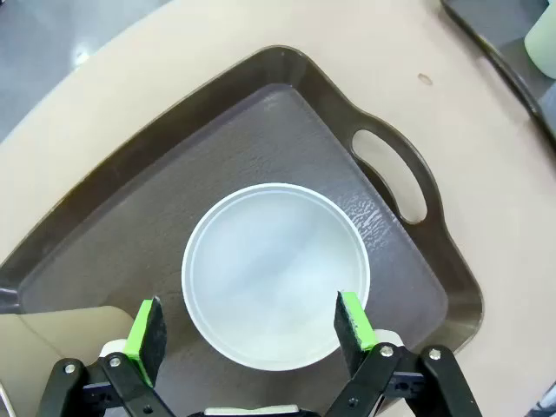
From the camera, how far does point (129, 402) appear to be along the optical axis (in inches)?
2.78

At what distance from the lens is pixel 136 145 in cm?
23.7

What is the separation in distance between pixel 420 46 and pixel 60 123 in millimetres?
378

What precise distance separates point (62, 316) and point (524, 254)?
0.38 m

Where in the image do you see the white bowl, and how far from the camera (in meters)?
[276,274], 0.230 meters

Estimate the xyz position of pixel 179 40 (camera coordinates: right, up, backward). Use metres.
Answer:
(-0.092, 0.175, -0.273)

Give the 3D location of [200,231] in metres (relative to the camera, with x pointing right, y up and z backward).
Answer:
(-0.044, -0.010, -0.190)

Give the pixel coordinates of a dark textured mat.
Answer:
(261, 148)

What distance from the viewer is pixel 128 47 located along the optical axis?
27.7 cm

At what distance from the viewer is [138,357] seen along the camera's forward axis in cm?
9.5

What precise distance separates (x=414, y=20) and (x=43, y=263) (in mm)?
451

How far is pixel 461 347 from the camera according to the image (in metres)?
0.20

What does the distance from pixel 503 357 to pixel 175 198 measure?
1.094 feet

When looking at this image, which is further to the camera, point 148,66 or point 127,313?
point 148,66

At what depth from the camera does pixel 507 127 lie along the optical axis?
243 millimetres

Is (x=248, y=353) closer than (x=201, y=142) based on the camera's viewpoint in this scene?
Yes

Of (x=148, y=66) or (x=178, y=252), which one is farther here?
(x=148, y=66)

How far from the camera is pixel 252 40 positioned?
268 millimetres

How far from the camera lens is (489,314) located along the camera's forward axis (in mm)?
225
